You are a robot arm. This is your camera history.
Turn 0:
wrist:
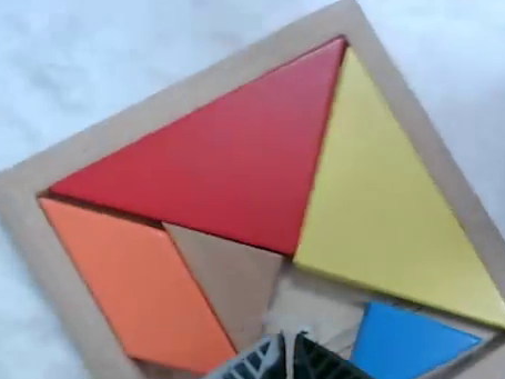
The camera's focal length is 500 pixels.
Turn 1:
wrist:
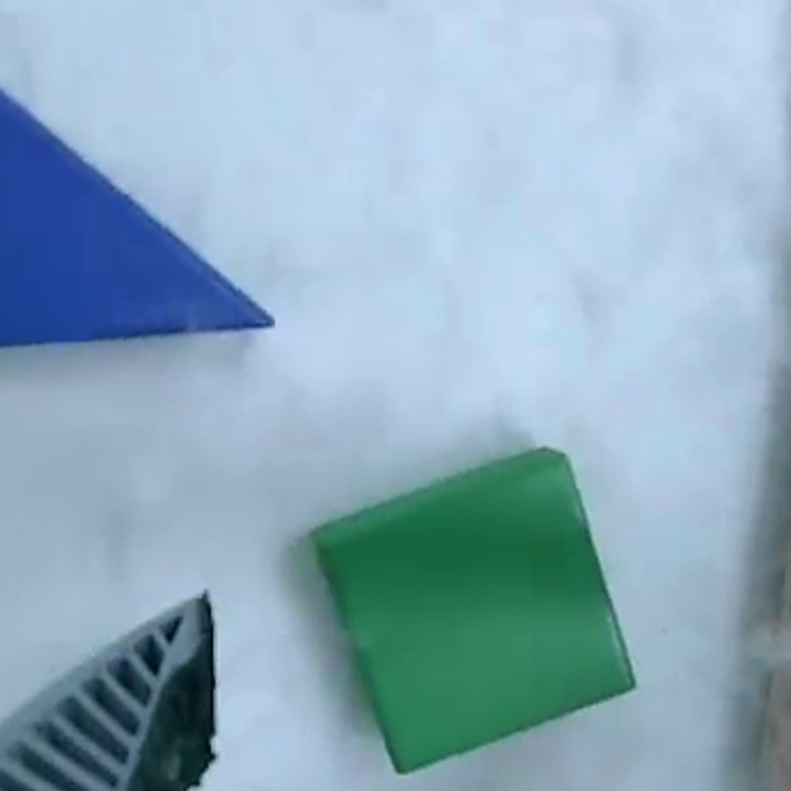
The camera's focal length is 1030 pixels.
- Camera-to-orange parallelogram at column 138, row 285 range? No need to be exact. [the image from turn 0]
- ~14 cm.
